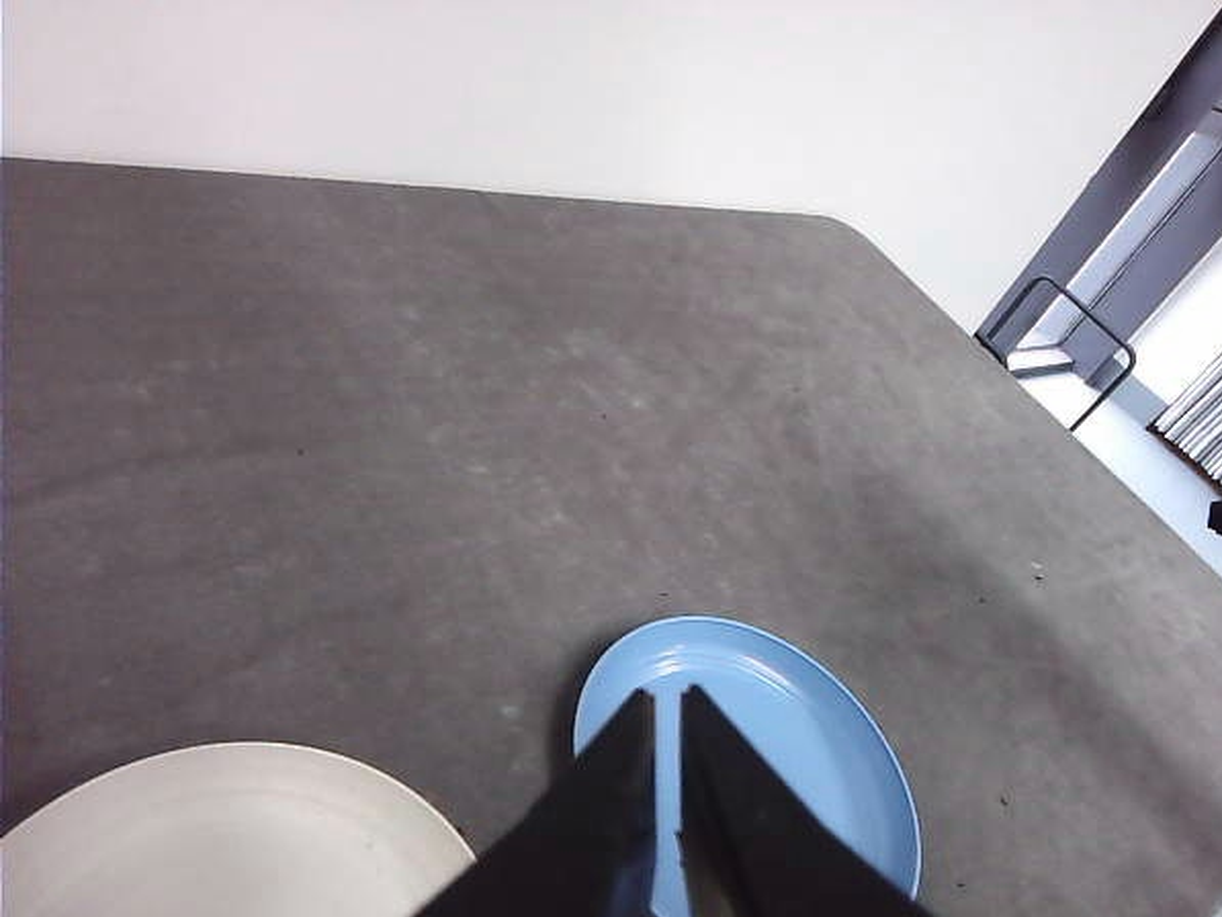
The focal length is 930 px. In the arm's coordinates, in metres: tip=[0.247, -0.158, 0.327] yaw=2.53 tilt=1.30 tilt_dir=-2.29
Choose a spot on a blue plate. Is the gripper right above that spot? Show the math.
Blue plate: at (797, 760)
Going straight down, the gripper lands: below the image
Offset right in the image: about 0.194 m
Offset up in the image: about 0.252 m
Image right, in the arm's axes = (cos(yaw), sin(yaw)) = (cos(2.53), sin(2.53)) = (-0.819, 0.574)
Image up, in the arm's axes = (-sin(yaw), cos(yaw)) = (-0.574, -0.819)
Move = offset right * image right + offset up * image up = 0.194 * (-0.819, 0.574) + 0.252 * (-0.574, -0.819) = (-0.304, -0.095) m
Goal = tip + move = (0.247, -0.158) + (-0.304, -0.095) = (-0.057, -0.253) m
Length of the move = sqrt((-0.304)^2 + (-0.095)^2) = 0.318 m
Lined up (within 0.02 m)? 0.318 >= 0.02, so no
